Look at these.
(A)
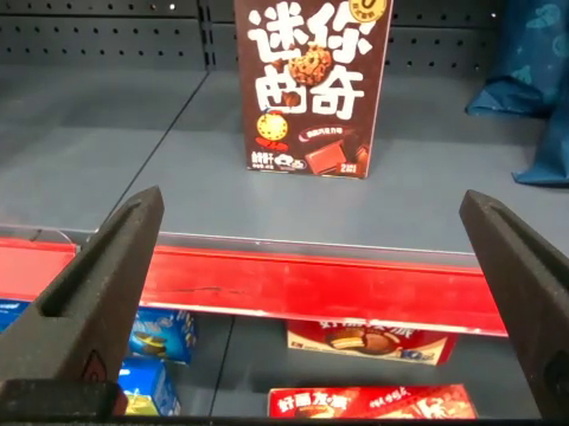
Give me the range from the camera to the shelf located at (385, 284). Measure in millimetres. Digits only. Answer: 233
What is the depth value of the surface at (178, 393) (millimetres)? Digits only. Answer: 597
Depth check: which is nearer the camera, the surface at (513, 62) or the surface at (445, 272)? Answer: surface at (445, 272)
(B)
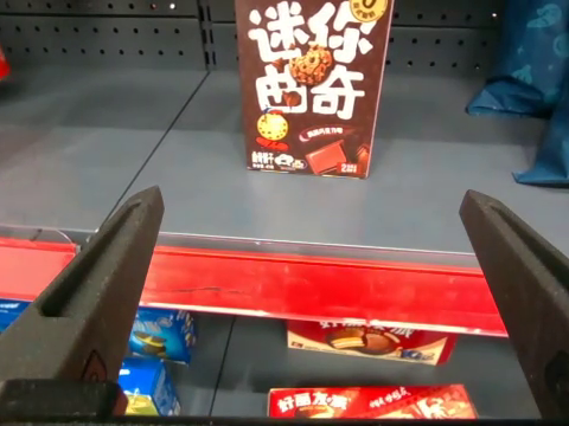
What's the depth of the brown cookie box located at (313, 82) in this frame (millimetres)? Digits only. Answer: 252
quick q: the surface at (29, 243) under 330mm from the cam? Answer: Yep.
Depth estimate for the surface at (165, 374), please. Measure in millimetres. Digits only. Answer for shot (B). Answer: 498
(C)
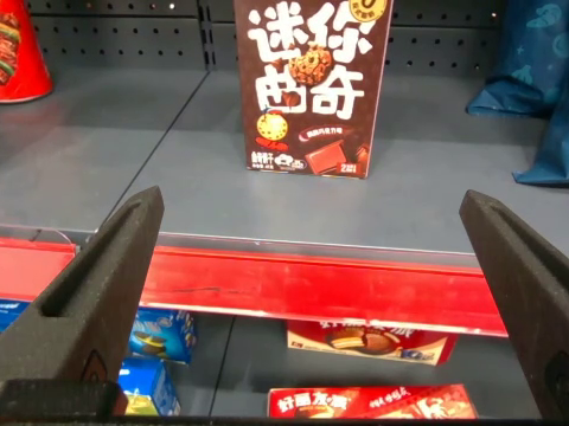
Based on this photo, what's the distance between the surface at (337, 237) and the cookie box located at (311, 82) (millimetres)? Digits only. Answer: 102
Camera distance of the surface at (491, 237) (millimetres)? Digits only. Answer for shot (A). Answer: 105
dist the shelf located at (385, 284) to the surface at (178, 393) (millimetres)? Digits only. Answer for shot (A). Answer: 487
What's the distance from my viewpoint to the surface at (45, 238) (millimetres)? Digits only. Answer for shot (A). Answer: 254
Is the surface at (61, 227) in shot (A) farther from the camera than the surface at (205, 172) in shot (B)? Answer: Nope.
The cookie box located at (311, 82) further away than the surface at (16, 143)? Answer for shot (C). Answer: Nope.
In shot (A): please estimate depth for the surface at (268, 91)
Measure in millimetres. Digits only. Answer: 260
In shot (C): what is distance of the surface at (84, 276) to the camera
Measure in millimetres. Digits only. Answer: 86
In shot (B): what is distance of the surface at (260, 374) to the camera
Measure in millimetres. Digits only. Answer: 626
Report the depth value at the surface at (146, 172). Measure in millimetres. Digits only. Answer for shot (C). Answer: 304
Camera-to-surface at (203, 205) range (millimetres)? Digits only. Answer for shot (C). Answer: 272
